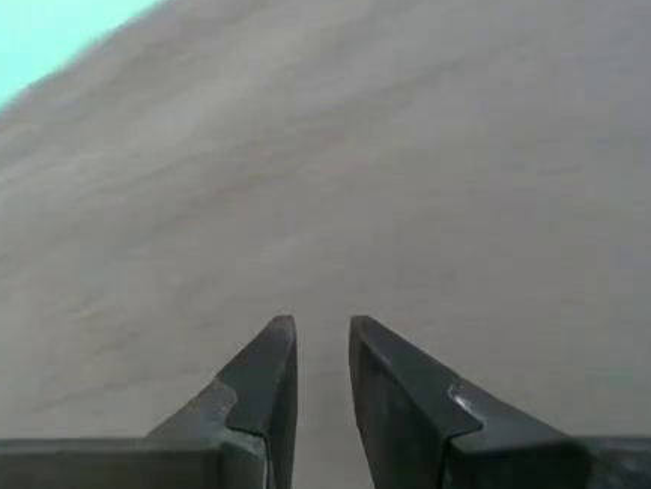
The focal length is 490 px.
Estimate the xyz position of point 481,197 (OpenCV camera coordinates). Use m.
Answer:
(0.047, -0.014, 0.154)

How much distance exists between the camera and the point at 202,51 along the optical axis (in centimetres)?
18.9

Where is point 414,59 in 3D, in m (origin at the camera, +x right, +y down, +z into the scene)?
(0.030, -0.064, 0.174)

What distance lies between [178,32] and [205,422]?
0.175m

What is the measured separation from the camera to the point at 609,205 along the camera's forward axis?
0.481ft

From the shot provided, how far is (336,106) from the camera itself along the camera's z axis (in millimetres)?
173

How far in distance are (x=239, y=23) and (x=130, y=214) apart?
87 mm

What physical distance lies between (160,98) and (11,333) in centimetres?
10.4

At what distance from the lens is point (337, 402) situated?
138 millimetres

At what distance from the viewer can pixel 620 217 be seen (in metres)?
0.145

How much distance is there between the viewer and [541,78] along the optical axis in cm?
16.4

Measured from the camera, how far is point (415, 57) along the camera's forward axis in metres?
0.174

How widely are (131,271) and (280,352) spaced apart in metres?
0.102

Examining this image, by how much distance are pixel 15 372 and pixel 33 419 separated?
0.061 feet

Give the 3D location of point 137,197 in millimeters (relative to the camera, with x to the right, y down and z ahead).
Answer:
(-70, -17, 174)

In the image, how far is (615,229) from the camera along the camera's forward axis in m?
0.144

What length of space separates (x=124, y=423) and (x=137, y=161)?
3.70 inches

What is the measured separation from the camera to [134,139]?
0.182 m
